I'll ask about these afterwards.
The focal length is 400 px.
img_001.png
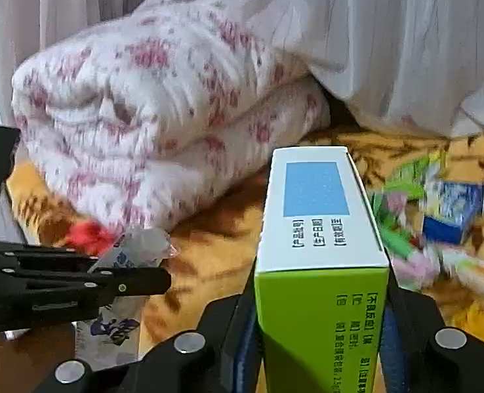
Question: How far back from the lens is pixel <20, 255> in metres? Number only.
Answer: 0.239

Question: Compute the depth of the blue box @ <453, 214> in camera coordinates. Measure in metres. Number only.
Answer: 0.437

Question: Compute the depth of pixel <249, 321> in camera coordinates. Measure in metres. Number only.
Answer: 0.093

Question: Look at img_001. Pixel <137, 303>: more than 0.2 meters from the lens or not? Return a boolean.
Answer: True

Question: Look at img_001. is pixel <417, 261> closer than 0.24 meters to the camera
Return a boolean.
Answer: False

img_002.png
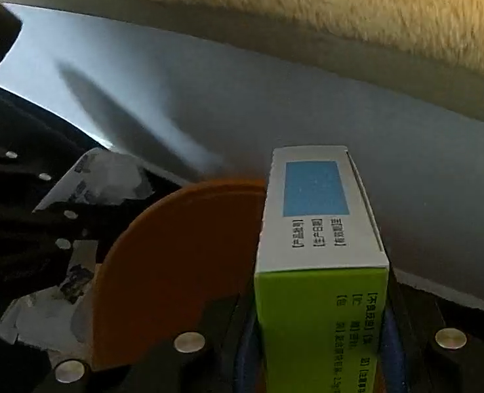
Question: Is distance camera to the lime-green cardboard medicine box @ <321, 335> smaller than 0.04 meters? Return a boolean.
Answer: False

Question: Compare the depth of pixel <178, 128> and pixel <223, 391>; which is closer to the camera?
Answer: pixel <223, 391>

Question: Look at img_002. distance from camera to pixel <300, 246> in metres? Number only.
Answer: 0.096

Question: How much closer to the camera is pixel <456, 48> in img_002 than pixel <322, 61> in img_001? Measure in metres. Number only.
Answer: 0.618

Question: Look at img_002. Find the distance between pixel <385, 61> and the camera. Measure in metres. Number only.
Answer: 0.114

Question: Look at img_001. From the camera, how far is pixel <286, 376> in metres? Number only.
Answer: 0.101

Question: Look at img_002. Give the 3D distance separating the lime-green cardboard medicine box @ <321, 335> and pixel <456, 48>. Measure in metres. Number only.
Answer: 0.082

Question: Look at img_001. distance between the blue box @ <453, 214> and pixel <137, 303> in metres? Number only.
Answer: 0.371

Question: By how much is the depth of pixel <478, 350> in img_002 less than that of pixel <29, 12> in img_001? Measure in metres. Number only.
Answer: 0.667

